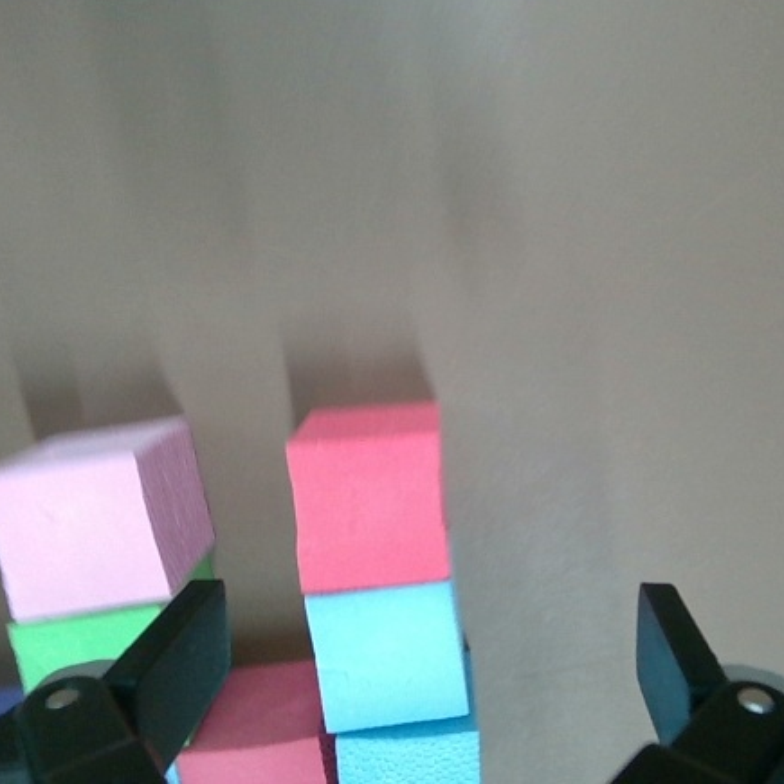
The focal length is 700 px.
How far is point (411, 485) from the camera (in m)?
0.268
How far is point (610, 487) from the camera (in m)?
0.341
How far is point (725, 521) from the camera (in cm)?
34.7
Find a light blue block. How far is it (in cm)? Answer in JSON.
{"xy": [388, 644], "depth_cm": 27.3}
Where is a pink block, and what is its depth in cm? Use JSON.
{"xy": [96, 514], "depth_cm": 26.8}
